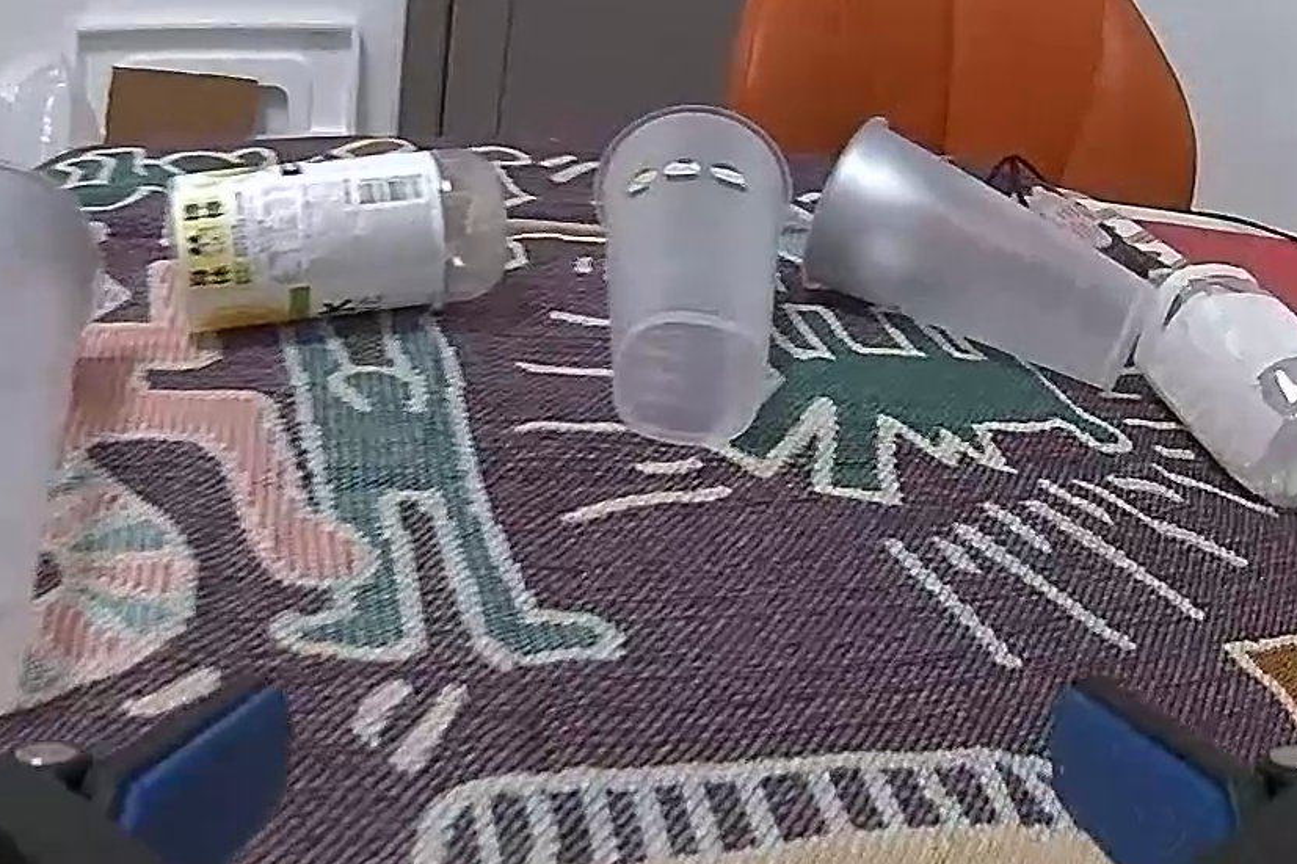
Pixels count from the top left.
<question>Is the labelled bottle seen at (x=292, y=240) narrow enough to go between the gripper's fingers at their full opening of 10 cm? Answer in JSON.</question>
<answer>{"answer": true}</answer>
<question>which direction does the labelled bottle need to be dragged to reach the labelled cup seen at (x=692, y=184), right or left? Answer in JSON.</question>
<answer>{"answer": "right"}</answer>
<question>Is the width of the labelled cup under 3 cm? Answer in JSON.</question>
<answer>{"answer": false}</answer>
